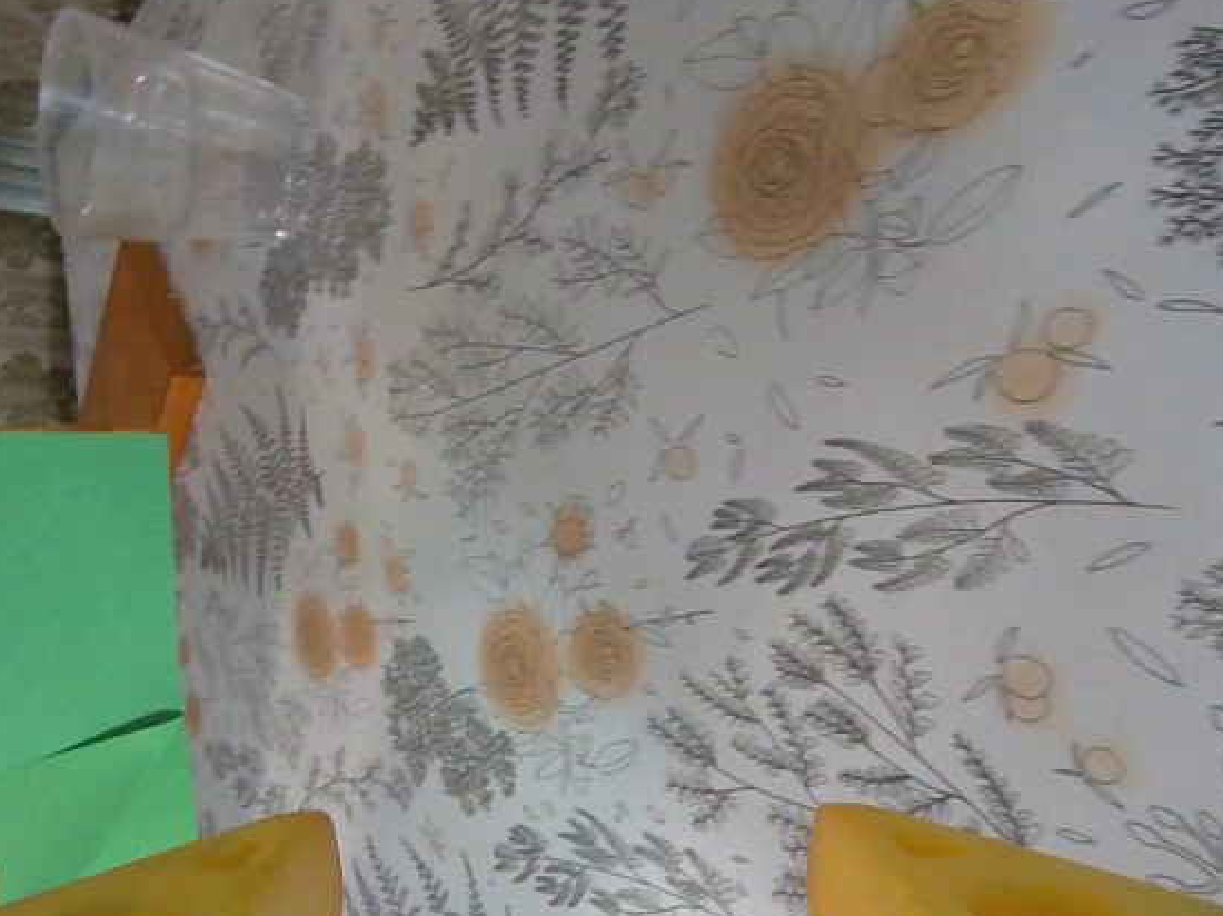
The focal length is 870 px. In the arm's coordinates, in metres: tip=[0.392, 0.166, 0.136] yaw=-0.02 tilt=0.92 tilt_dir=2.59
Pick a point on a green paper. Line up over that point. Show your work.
Green paper: pixel (12, 625)
Spot straight below the gripper: (1020, 681)
Offset right in the image ≈ -0.237 m
Offset up in the image ≈ 0.002 m
Image right, in the arm's axes = (cos(yaw), sin(yaw)) = (cos(-0.02), sin(-0.02)) = (1.000, -0.020)
Image up, in the arm's axes = (-sin(yaw), cos(yaw)) = (0.020, 1.000)
Move = offset right * image right + offset up * image up = -0.237 * (1.000, -0.020) + 0.002 * (0.020, 1.000) = (-0.237, 0.007) m
New position = tip + move = (0.392, 0.166) + (-0.237, 0.007) = (0.155, 0.173) m
Distance to move = sqrt((-0.237)^2 + 0.007^2) = 0.237 m
Lined up already (within 0.02 m)? 0.237 >= 0.02, so no
